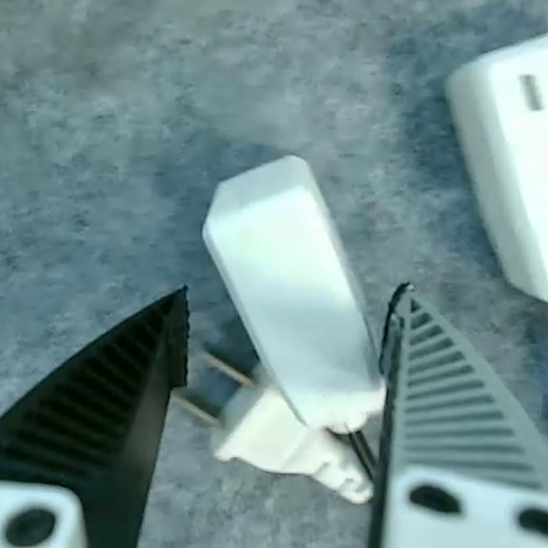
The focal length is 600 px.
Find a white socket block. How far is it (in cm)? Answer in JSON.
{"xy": [269, 234], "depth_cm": 13.3}
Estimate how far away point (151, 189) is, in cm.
15.1
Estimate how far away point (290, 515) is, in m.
0.16
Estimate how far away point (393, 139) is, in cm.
14.8
